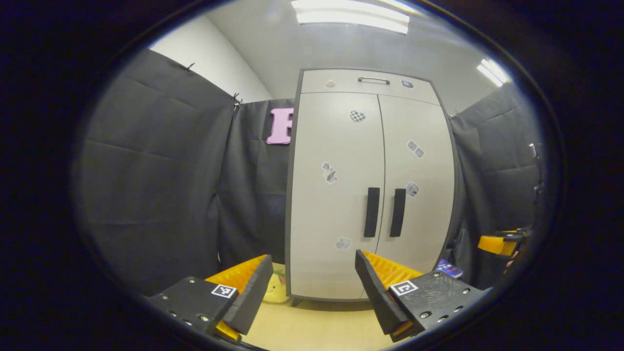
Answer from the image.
**Question:** Measure how much further back the surface at <325, 87> is relative to the surface at <429, 160>.
**Answer:** 2.8 in.

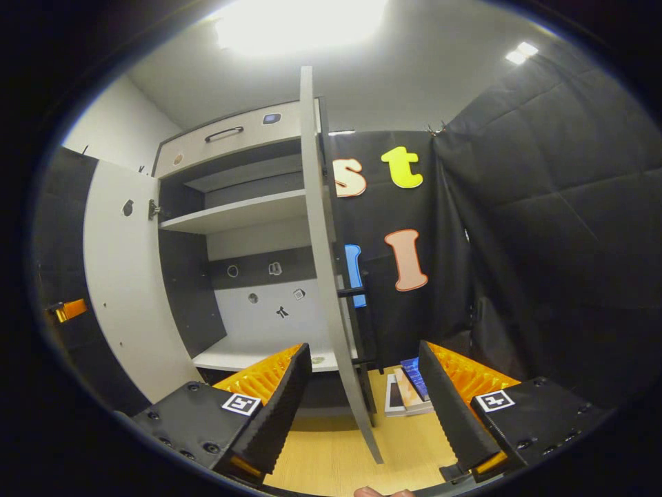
**Question:** Measure how much further back the surface at <347, 195> is relative to the surface at <217, 175>.
**Answer:** 16.6 in.

